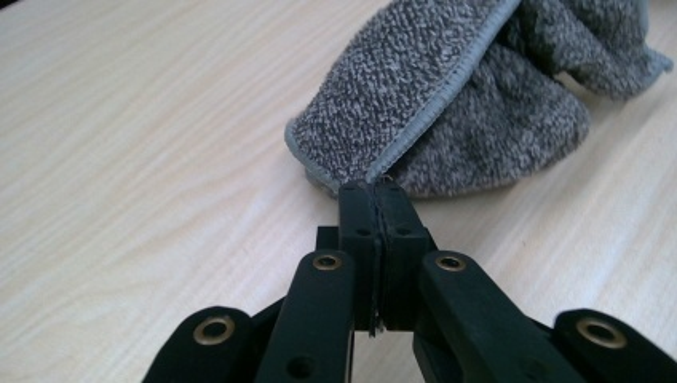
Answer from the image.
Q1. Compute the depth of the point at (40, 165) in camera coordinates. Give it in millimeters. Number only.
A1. 199

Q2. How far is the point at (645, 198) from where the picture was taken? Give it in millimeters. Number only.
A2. 136

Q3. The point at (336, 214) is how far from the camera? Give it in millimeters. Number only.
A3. 152

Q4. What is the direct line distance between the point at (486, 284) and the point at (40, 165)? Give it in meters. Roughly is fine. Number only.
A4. 0.24

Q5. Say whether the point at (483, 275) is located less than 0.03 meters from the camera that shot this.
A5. no

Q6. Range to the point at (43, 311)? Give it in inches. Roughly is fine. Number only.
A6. 6

